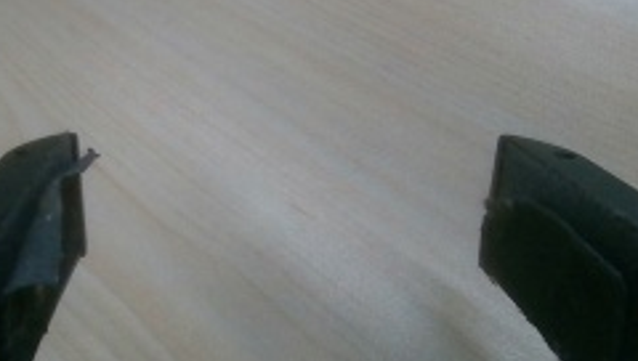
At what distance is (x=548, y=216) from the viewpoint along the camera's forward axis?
0.09 metres

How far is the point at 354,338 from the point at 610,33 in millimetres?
107

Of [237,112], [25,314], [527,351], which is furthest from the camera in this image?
[237,112]

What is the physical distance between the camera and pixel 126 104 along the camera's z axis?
15.9cm

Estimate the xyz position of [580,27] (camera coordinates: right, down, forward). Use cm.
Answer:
(7.1, -4.2, 16.6)

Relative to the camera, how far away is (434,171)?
5.83 inches

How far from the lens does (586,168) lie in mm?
91

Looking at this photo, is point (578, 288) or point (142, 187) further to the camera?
point (142, 187)

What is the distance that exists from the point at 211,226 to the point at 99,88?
57 mm

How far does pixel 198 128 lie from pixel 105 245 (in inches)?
1.56

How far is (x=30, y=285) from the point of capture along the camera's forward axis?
0.234 ft

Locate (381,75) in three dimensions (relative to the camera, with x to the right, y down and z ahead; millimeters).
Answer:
(17, -29, 161)

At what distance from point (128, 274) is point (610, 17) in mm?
145

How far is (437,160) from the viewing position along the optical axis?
0.15m

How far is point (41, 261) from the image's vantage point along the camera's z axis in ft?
0.24

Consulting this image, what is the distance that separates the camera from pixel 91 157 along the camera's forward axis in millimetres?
147

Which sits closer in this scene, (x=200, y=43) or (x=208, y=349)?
(x=208, y=349)

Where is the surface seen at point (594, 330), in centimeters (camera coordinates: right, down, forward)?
(3.5, 1.9, 8.2)

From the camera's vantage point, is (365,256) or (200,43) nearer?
(365,256)

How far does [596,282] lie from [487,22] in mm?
106

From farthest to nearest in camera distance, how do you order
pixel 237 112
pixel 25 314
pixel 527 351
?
pixel 237 112 → pixel 527 351 → pixel 25 314

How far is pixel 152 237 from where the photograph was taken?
0.464ft
